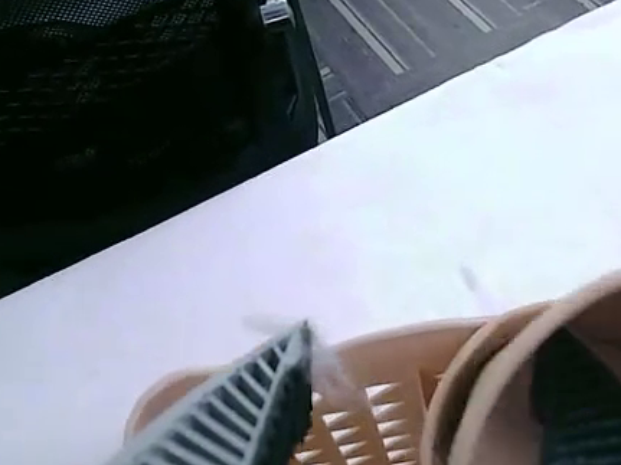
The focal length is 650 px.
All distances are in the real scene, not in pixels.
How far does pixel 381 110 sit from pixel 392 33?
211 millimetres

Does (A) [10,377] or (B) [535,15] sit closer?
(A) [10,377]

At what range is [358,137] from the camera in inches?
16.34

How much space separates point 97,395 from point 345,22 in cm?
116.9

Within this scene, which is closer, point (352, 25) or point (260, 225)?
point (260, 225)

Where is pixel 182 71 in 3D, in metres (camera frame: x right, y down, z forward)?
(-0.125, -0.158, 0.642)

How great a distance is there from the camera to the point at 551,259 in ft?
1.12

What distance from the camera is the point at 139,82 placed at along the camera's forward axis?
25.19 inches

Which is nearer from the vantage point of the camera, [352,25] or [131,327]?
[131,327]

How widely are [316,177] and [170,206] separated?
0.38 meters

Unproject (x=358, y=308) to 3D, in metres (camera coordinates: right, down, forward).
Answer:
(0.026, 0.041, 0.350)

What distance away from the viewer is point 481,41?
1.28 m

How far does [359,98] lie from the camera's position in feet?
4.11

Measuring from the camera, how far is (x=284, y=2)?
62.2cm

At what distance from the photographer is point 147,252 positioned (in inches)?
15.82

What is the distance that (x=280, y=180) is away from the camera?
0.41 meters

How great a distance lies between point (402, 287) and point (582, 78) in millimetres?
184

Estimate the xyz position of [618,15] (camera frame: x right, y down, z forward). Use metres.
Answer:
(0.207, -0.146, 0.425)

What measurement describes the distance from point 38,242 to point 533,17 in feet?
3.39

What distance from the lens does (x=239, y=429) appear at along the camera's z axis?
0.10m

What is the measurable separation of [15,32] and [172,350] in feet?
1.22
